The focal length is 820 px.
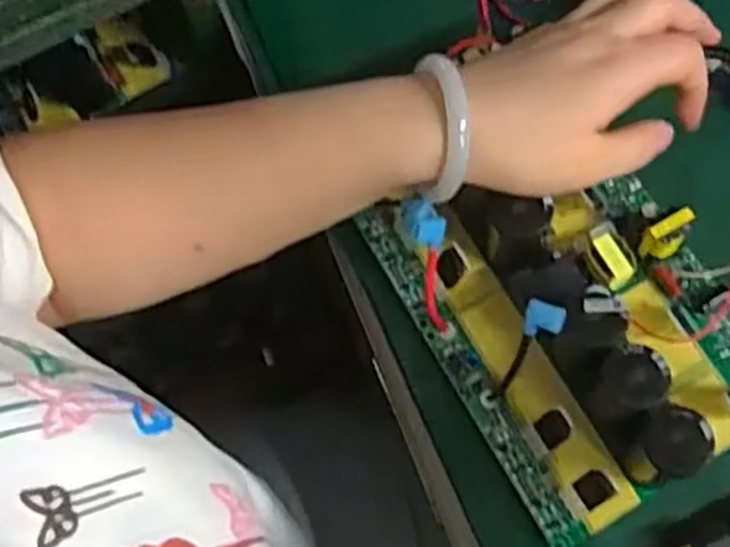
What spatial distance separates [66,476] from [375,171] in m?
0.16

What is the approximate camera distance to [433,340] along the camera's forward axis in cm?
40.3

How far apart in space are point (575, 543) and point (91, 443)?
213 millimetres

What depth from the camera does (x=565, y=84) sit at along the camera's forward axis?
336 mm

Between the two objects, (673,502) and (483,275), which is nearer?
(673,502)

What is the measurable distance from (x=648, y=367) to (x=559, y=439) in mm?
55

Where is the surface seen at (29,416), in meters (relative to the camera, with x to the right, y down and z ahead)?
(-0.102, 0.044, 0.265)

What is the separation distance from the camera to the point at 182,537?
0.28 meters

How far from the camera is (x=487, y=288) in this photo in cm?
40.8

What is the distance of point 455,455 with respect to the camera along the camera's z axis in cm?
40.1

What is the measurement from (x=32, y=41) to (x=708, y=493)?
0.41 m

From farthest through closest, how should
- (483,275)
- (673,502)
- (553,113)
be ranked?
1. (483,275)
2. (673,502)
3. (553,113)

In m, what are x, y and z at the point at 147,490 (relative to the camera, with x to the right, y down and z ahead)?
(-0.072, 0.072, 0.282)

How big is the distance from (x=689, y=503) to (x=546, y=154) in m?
0.18

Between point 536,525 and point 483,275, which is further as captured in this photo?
point 483,275

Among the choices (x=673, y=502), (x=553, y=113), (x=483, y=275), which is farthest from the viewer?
(x=483, y=275)

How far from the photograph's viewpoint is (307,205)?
363mm

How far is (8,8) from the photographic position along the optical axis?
45.6cm

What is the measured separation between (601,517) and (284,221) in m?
0.20

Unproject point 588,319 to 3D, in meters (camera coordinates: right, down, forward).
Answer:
(0.097, 0.020, 0.347)

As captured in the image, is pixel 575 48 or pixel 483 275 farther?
pixel 483 275

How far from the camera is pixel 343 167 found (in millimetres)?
349

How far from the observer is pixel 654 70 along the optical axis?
1.128 feet
